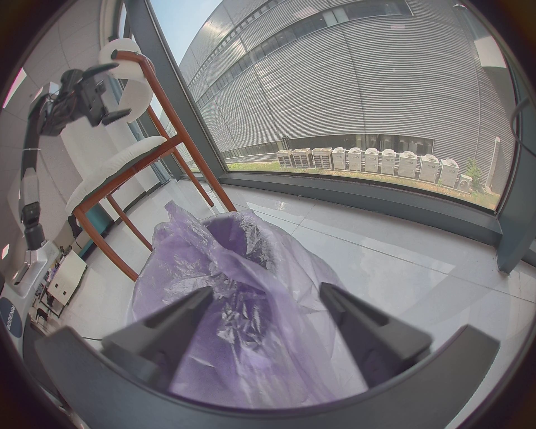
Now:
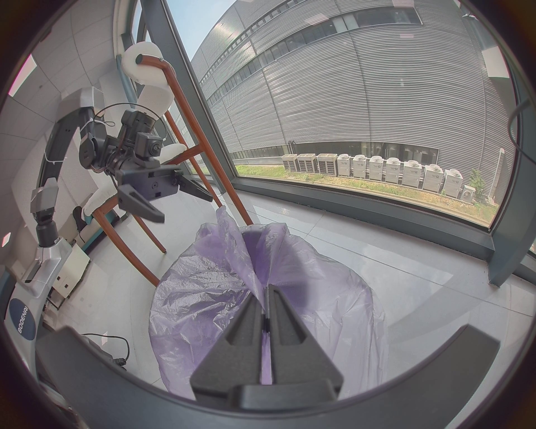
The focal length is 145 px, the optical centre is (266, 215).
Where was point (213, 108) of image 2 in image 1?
[205, 107]
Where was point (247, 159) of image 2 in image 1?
[242, 157]
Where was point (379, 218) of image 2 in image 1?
[377, 212]
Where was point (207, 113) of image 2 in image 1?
[201, 113]
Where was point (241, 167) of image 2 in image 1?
[236, 165]
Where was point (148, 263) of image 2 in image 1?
[141, 264]
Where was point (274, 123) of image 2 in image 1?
[267, 119]
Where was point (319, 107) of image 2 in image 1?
[311, 100]
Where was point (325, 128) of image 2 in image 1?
[318, 121]
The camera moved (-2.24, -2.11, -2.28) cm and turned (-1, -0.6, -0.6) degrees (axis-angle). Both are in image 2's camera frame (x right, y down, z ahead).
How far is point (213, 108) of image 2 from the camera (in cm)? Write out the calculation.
Same point in image 1: (205, 107)
Lens distortion: too large to triangulate
Depth by eye ≈ 79.2 cm
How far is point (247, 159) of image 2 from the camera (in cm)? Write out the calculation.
Same point in image 1: (242, 157)
Lens distortion: small
Without the rotation = (242, 157) rotated by (1, 0.6, 0.6) degrees = (244, 154)
Disparity in y = 154 − 159 = -5 px, too small to triangulate
Depth by eye ≈ 91.2 cm
